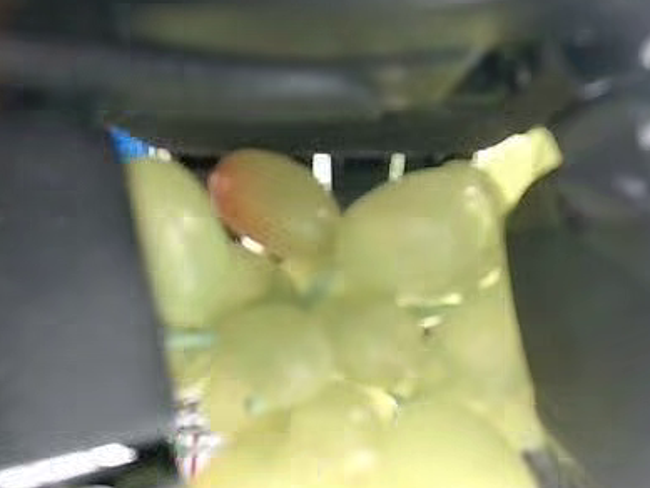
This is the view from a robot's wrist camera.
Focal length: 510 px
Hey, which is nearer the camera, point column 602, row 129 or point column 458, row 371? Use a full sentence.
=> Of point column 602, row 129 and point column 458, row 371, nearest the camera position is point column 602, row 129.
Distance of point column 445, row 478 from the lens, in cm? Use a full sentence.
=> From where the picture was taken, point column 445, row 478 is about 7.7 cm away.
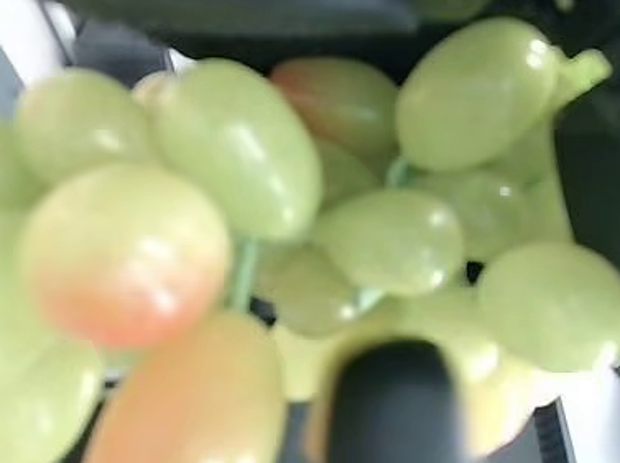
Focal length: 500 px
Distance of point column 160, row 142 from the lens, in cm? Use a full sentence.
=> From where the picture was taken, point column 160, row 142 is about 6.9 cm away.
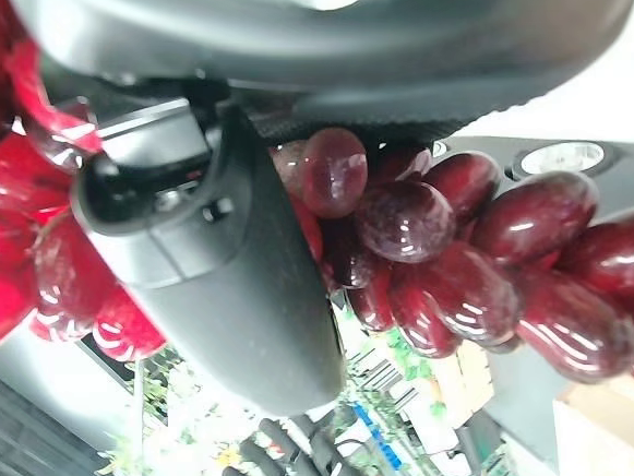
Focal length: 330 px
Distance of point column 190, row 201 from the lens, in cm? Use a full sentence.
=> From where the picture was taken, point column 190, row 201 is about 5.3 cm away.
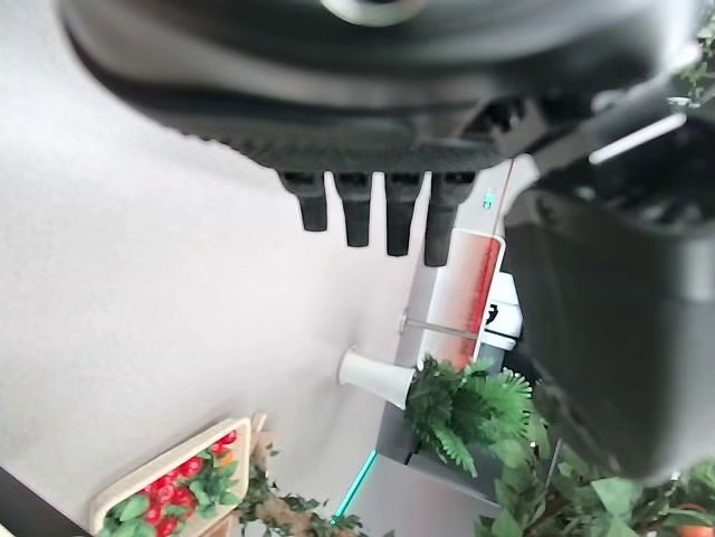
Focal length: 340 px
Distance of point column 407, row 224 from the lens, in cm? Use a full sentence.
=> From where the picture was taken, point column 407, row 224 is about 16.2 cm away.
